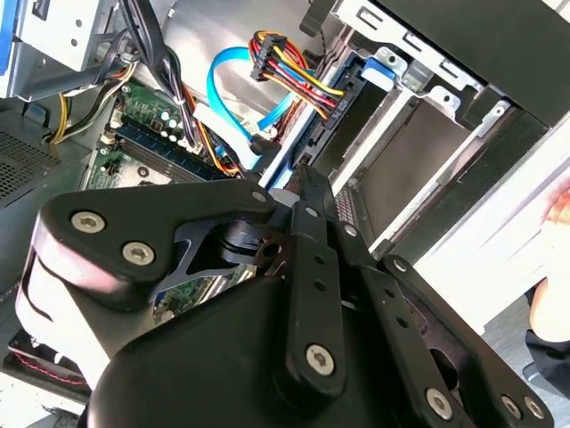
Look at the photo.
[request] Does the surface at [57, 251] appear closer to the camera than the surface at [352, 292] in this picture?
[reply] yes
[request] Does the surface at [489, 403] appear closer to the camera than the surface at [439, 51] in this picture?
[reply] yes
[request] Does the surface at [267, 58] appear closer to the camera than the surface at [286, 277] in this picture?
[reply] no
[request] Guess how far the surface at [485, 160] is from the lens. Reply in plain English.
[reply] The depth of the surface at [485, 160] is 18 centimeters.
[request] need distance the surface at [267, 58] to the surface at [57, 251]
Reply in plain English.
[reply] From the surface at [267, 58] to the surface at [57, 251] it is 15 centimeters.
